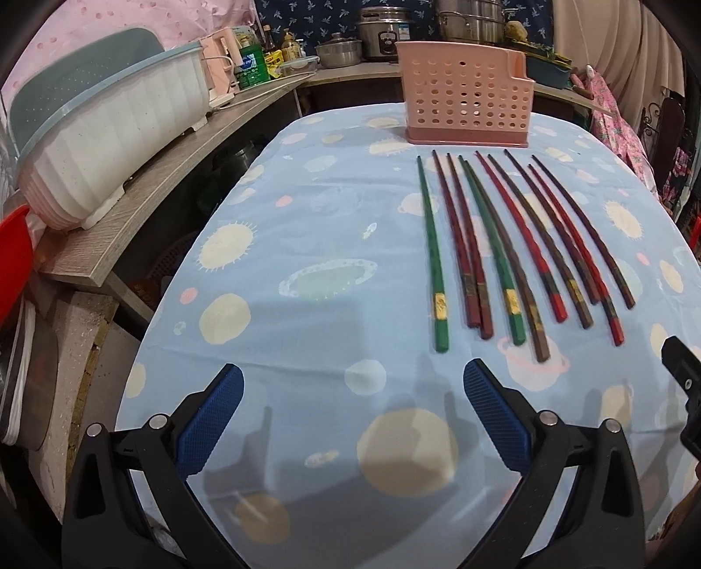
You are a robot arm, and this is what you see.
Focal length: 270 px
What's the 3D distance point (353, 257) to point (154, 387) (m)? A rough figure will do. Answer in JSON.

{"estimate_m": 0.20}

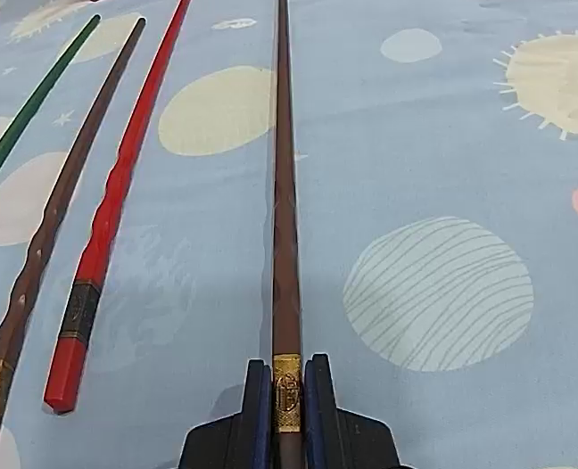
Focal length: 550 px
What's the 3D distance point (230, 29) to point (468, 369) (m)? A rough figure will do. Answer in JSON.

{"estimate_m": 0.19}

